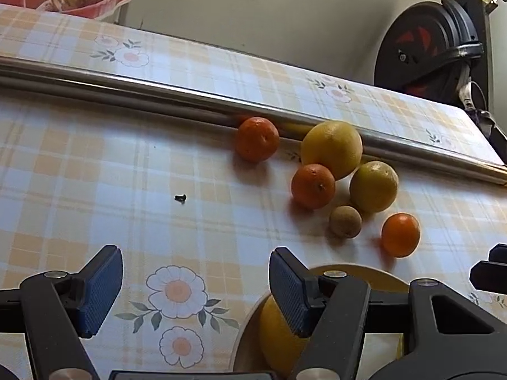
Input: For a person standing opposite the camera and facing it, which side of the large orange at 256,137 is the small orange at 402,228 on from their point of view, right or left?
Output: left
Input: Sliding the small orange at 402,228 straight sideways in the image until it meets the large orange at 256,137, which direction would it travel: left or right?
Output: left
